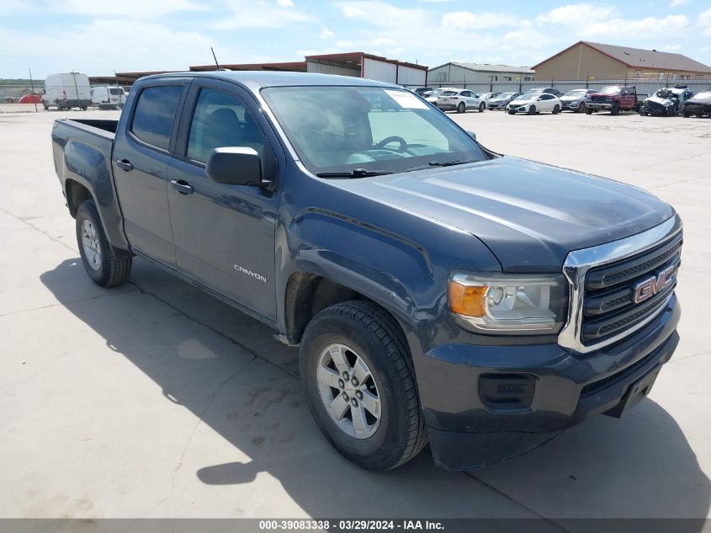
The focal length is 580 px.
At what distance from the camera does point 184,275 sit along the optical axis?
4.02 m

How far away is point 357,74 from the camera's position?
48344 millimetres

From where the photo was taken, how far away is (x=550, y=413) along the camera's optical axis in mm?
2312

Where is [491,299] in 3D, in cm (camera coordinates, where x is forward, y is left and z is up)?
(227, -53, -13)

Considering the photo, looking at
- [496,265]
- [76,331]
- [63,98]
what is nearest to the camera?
[496,265]

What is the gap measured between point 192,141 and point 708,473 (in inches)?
137

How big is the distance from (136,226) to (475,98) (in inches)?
1449

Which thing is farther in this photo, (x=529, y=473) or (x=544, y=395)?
(x=529, y=473)

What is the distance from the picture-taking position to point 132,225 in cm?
450

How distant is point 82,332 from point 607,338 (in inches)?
147

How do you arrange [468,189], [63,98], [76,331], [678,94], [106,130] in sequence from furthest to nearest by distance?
[63,98]
[678,94]
[106,130]
[76,331]
[468,189]

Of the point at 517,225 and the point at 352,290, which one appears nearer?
the point at 517,225

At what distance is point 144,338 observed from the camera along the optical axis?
434 cm

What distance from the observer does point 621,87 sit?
113 ft

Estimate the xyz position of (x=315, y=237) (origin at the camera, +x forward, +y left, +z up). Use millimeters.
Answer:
(2787, 190, 137)

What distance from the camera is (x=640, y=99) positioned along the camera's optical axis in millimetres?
41469

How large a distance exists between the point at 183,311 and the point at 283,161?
2295mm

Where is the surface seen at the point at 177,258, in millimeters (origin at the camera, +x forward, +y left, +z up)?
(4035, 1240, 53)

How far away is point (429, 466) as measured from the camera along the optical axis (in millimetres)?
2930

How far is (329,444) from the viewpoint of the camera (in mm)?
3074

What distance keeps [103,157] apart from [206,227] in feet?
5.67

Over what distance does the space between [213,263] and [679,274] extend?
4444mm
